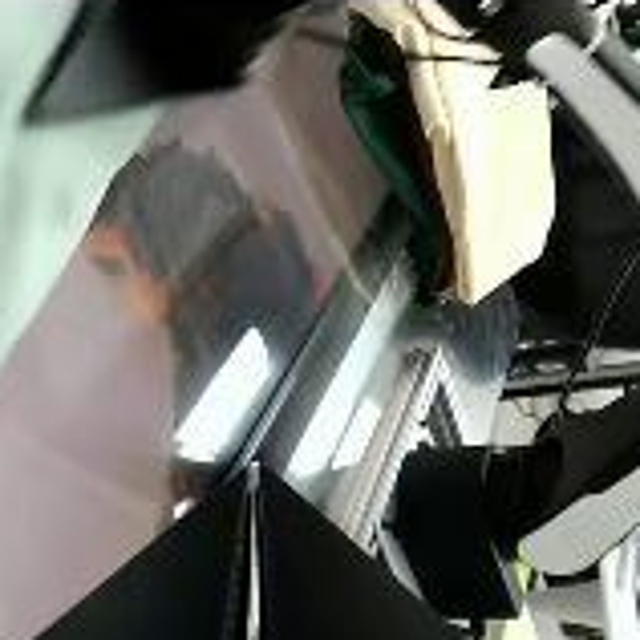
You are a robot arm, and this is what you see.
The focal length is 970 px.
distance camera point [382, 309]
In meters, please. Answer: ~0.840 m
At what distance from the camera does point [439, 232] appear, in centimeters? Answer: ~92.3 cm
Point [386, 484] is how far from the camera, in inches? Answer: ~29.6 in
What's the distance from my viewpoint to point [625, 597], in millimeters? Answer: ~1646 mm
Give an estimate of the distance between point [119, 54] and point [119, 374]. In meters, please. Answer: ~0.177 m
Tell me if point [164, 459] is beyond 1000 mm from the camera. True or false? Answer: false
